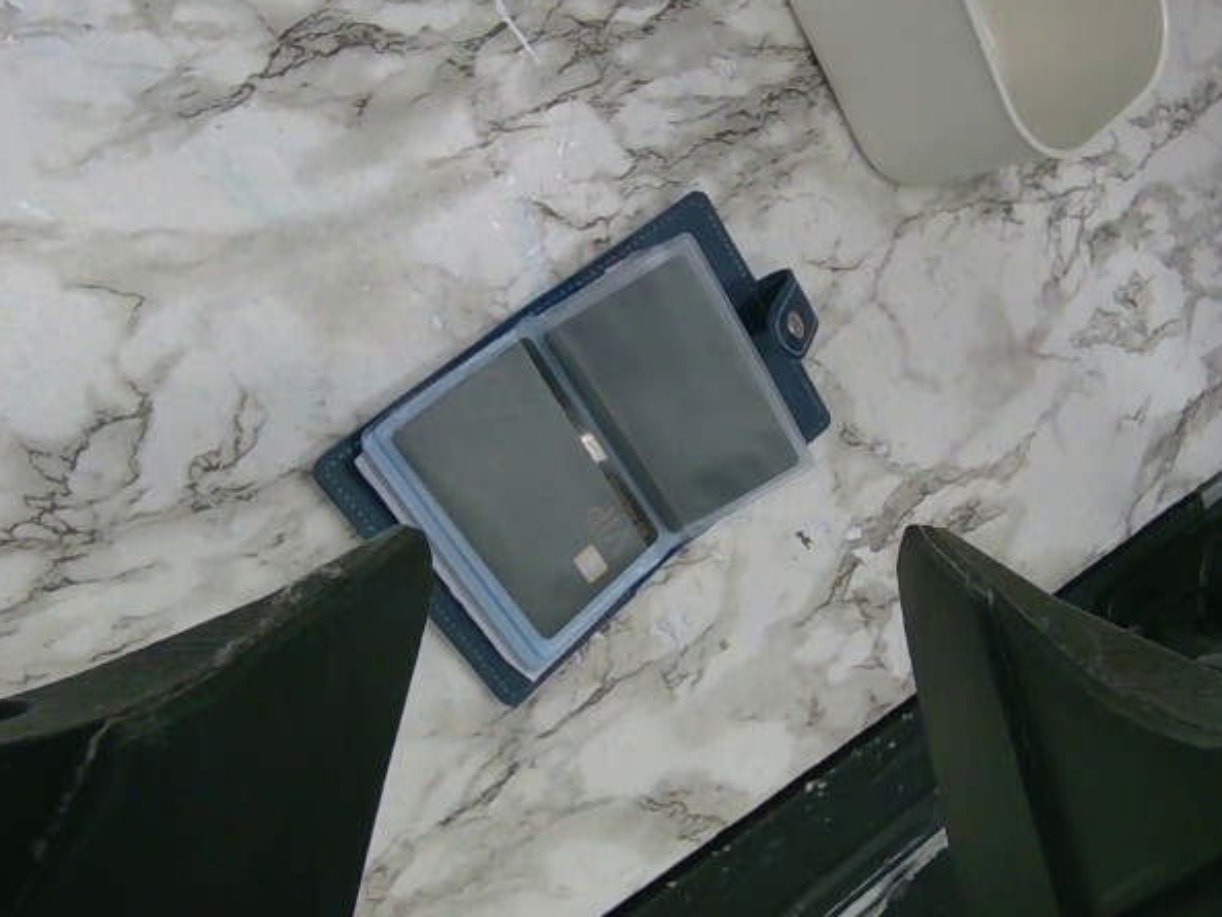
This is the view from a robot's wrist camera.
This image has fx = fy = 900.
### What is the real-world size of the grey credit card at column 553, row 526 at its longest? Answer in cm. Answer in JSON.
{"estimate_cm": 8.3}

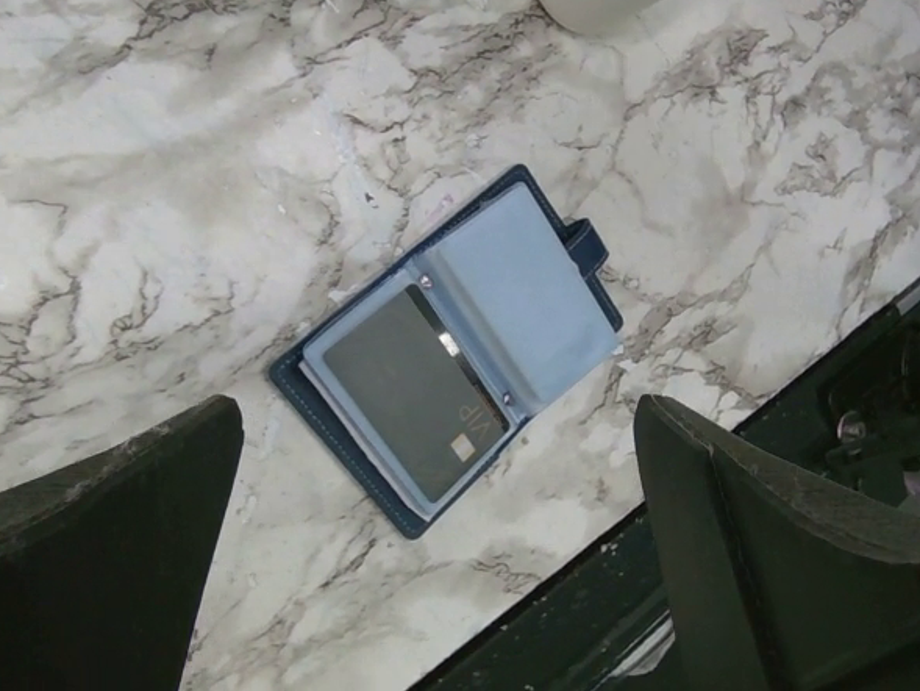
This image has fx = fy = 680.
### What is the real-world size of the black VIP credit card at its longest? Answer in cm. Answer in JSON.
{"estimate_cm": 8.5}

